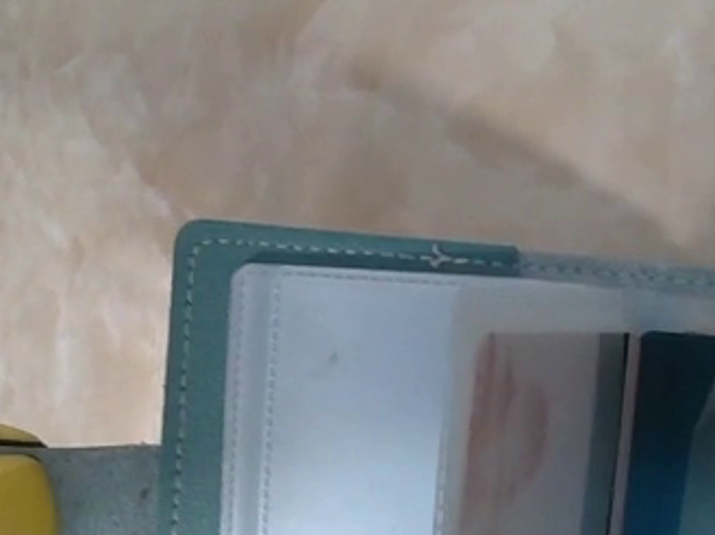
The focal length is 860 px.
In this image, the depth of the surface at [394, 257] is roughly 5.7 in.
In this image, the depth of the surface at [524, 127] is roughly 6.6 in.
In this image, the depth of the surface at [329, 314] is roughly 5.7 in.
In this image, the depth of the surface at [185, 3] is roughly 10.2 in.
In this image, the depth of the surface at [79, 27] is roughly 12.1 in.
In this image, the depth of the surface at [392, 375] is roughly 5.5 in.
